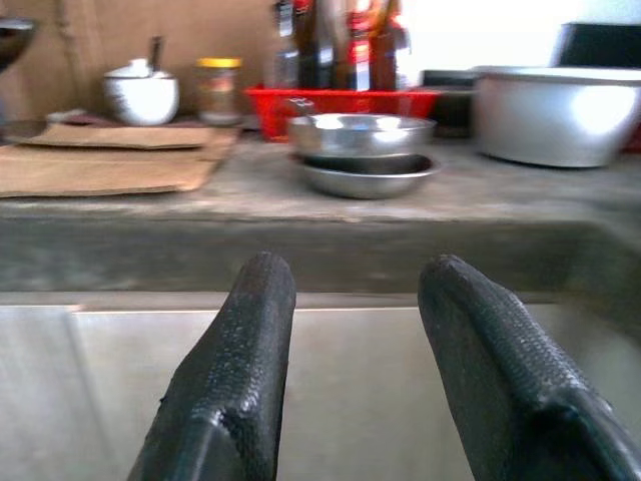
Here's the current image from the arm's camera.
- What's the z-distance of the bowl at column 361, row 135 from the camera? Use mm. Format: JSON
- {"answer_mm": 376}
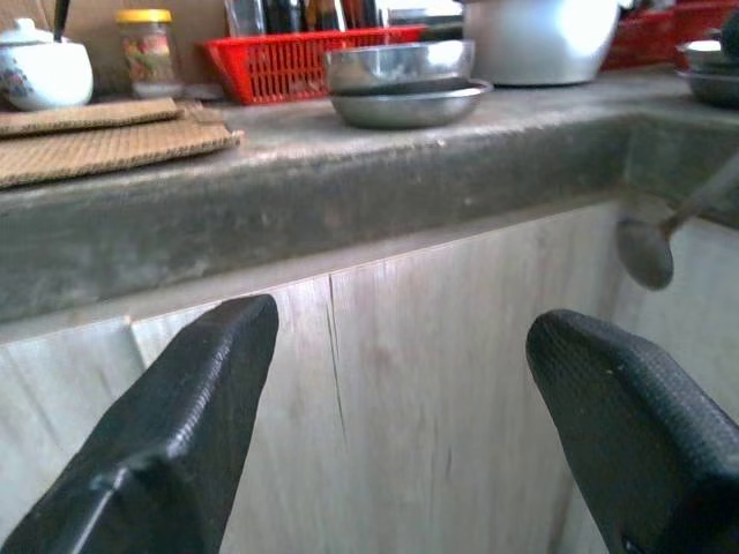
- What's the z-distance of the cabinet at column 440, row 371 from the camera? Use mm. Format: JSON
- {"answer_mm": 483}
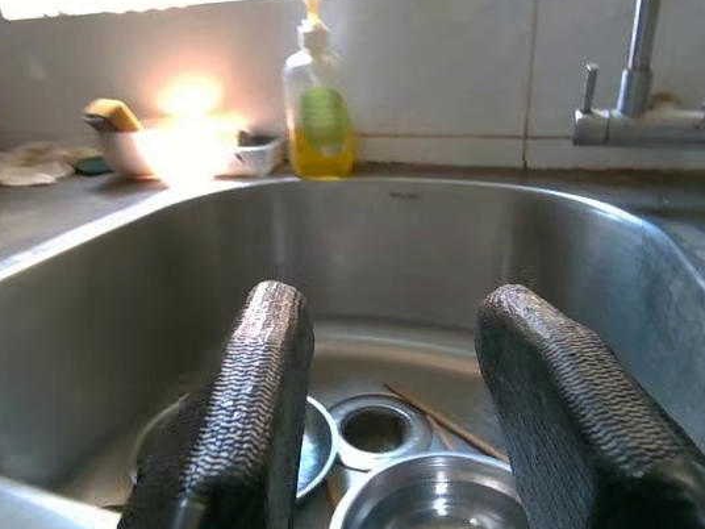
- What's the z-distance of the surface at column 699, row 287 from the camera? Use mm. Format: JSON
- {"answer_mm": 305}
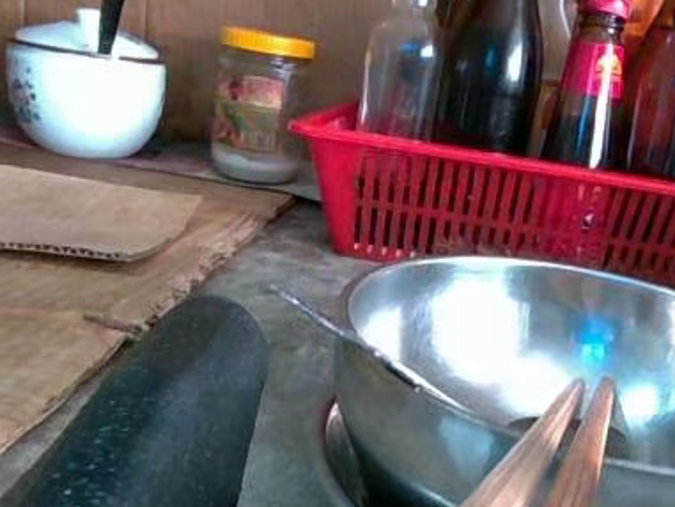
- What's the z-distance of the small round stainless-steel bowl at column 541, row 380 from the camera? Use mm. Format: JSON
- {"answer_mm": 243}
